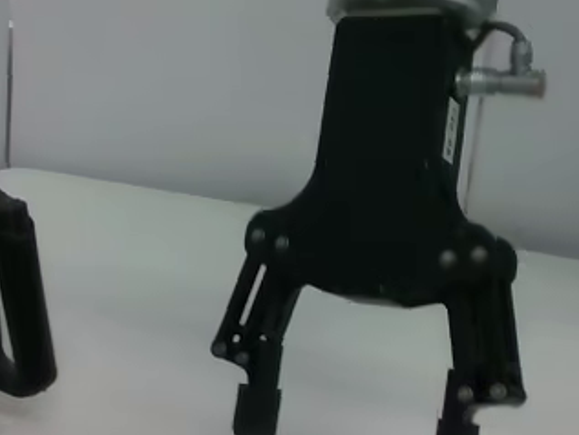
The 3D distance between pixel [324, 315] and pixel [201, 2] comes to 30.2 cm.
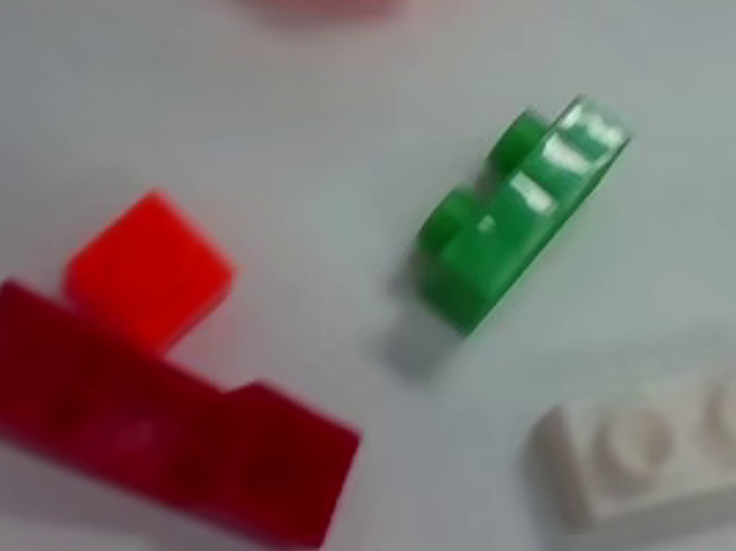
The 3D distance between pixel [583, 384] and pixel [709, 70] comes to 5.4 cm.
